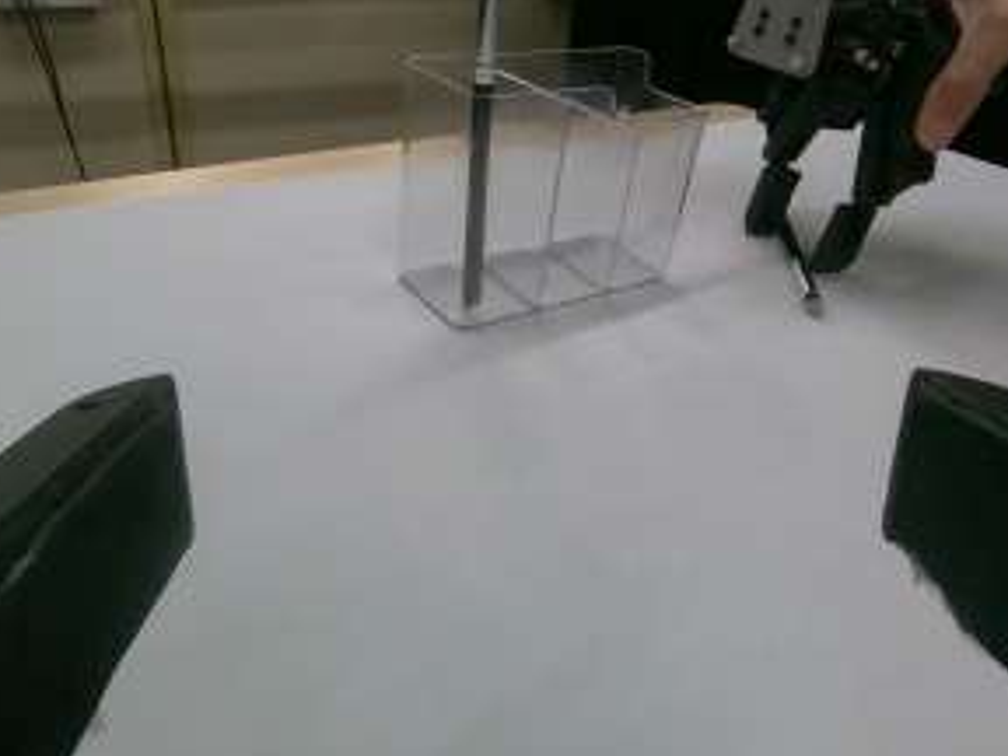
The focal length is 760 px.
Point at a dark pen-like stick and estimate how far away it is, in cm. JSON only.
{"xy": [484, 68], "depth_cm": 27.0}
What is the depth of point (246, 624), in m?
0.199
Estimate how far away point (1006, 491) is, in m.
0.072
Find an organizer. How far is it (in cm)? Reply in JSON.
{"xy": [593, 134], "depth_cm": 30.8}
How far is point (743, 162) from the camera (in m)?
0.556
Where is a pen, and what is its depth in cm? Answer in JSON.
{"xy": [785, 229], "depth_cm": 42.9}
